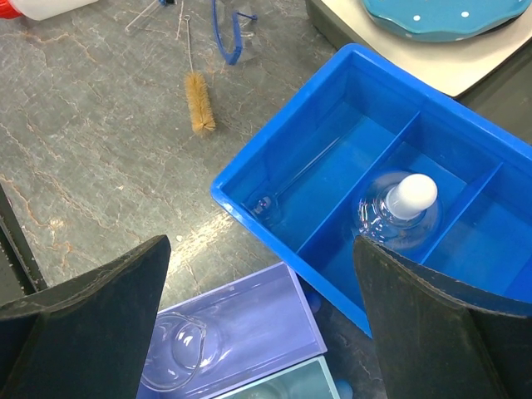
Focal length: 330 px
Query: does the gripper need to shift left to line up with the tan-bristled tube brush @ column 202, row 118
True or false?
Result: True.
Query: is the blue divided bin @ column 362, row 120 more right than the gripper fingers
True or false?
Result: True.
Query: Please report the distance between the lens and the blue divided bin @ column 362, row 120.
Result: 365 mm.
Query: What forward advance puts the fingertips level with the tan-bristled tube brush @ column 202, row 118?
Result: 238 mm.
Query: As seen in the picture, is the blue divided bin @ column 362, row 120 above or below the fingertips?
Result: Above.
